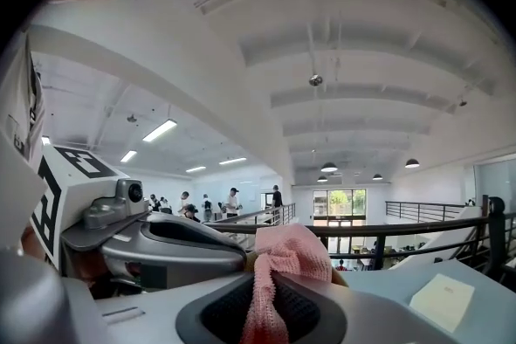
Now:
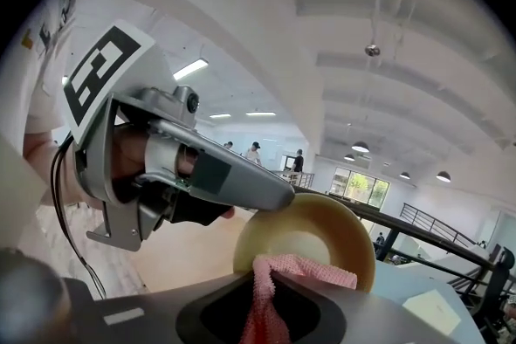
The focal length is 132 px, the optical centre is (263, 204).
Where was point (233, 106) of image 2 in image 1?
[207, 158]
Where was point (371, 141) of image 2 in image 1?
[337, 158]
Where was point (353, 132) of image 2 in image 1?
[318, 156]
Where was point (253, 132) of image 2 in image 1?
[229, 178]
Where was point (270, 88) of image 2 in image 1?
[235, 139]
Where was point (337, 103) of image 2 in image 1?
[297, 135]
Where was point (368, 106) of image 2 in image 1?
[325, 129]
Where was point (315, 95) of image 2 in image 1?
[276, 134]
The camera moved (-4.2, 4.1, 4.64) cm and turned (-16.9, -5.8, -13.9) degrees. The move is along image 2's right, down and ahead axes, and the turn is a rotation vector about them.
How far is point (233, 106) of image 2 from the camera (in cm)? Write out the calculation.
In image 1: (207, 158)
Lens distortion: too large to triangulate
Estimated depth ≈ 535.1 cm
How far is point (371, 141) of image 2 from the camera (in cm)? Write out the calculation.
In image 1: (337, 158)
Lens distortion: too large to triangulate
Estimated depth ≈ 486.7 cm
